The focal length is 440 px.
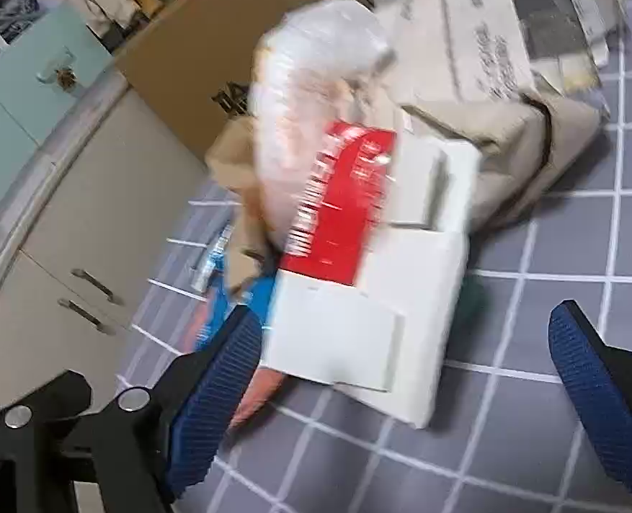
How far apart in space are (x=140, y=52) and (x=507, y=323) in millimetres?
1013

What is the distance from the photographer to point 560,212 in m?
0.155

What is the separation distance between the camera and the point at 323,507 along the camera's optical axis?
15.0 cm

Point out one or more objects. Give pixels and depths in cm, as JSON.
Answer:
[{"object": "carton", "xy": [374, 266], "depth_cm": 16.7}]

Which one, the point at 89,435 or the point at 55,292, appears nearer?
the point at 89,435

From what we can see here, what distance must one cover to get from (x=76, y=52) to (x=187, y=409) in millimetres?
1191

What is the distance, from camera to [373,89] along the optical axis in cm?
20.7

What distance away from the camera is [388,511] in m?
0.135

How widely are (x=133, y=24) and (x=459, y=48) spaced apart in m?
1.199

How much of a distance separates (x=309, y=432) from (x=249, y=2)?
2.764ft

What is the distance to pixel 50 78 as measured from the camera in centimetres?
88.7

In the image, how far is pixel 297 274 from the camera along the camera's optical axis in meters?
0.177

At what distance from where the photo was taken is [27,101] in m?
0.835

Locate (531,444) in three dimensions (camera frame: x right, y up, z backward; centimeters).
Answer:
(6.3, -6.1, -11.8)

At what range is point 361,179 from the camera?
0.560 feet

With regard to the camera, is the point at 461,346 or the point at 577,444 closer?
the point at 577,444

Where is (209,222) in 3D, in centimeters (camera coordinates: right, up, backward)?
(-8.2, 2.4, -33.4)

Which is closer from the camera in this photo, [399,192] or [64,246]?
[399,192]
